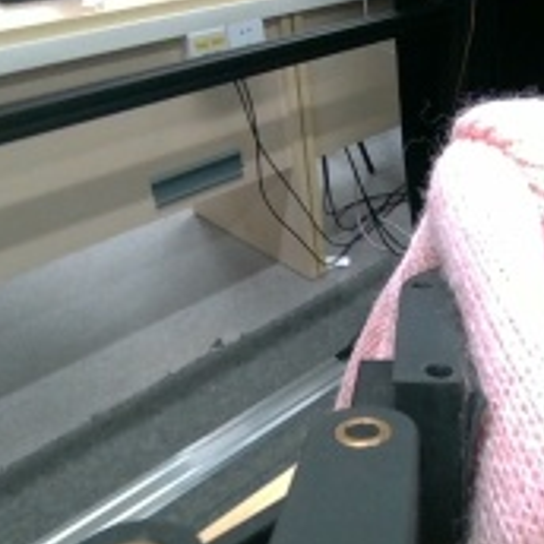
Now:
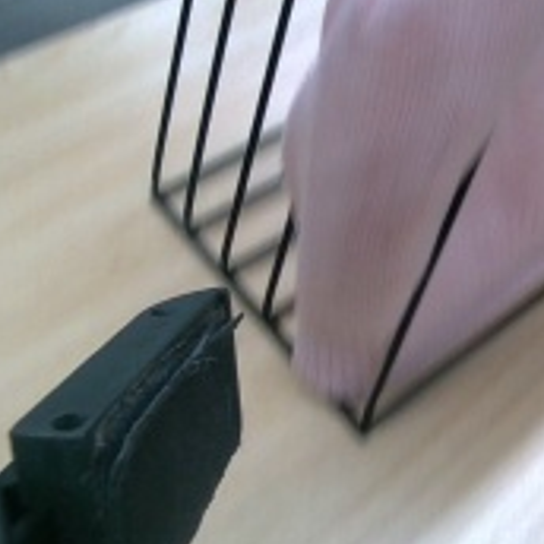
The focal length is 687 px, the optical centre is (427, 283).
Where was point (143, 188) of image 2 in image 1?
out of view
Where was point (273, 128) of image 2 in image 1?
out of view
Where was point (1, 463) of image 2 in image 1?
out of view
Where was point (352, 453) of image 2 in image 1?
out of view
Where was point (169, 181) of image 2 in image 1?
out of view
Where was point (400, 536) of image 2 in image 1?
out of view
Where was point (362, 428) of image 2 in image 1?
out of view
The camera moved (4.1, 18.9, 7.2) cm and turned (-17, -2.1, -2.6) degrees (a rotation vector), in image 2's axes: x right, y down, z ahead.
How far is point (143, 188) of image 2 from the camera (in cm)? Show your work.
In image 1: out of view, so can't triangulate
Depth by eye: about 31.9 cm
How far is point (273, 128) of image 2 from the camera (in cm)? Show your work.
In image 1: out of view, so can't triangulate
Depth by eye: about 34.6 cm
